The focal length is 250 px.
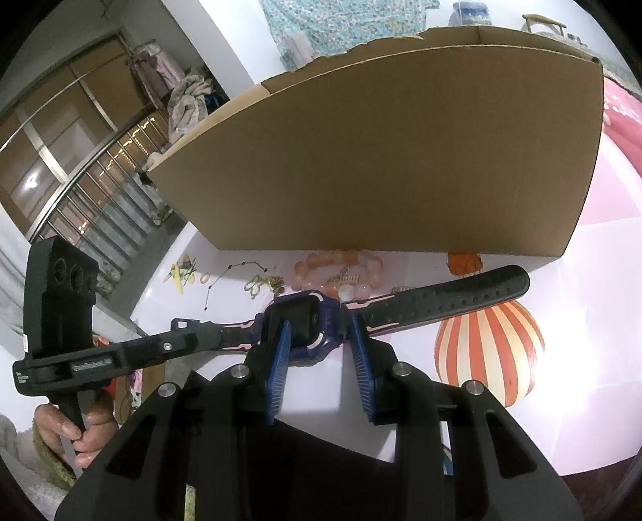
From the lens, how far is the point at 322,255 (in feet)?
0.572

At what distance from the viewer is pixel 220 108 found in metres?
0.228

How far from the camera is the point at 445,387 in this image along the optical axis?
71mm

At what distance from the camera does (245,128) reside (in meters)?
0.101

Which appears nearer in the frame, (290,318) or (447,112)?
(447,112)

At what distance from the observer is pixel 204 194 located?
165 mm

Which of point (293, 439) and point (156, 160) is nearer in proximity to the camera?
point (293, 439)

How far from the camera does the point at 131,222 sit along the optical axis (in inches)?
75.65

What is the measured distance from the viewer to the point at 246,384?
0.070 meters

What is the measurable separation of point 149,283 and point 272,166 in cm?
28.9

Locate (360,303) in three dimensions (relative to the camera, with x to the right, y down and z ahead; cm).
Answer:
(2.4, 2.2, 13.6)

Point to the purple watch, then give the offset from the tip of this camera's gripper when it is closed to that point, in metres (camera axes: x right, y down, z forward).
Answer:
[311,321], offset (-0.005, -0.007, 0.000)

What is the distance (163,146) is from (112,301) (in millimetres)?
1666

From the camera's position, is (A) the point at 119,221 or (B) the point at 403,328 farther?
(A) the point at 119,221

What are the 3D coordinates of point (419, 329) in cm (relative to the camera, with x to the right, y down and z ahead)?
(5.2, 3.3, 11.6)

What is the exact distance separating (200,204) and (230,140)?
0.085m

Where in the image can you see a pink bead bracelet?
(341, 267)

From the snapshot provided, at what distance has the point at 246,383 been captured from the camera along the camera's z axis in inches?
2.76

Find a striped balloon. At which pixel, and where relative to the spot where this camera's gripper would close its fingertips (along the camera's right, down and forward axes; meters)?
(490, 353), offset (0.081, 0.006, -0.038)

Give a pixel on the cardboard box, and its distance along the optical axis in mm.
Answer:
(381, 160), 97 mm

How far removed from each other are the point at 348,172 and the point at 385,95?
4.4 centimetres
